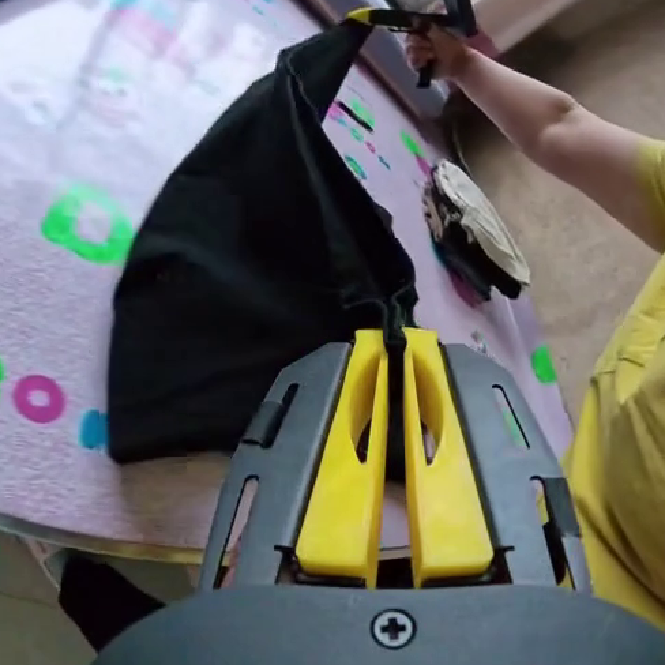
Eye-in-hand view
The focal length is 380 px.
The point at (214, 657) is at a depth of 44 mm.
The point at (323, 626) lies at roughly 47 mm from the camera.
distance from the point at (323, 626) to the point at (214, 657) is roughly 18 mm
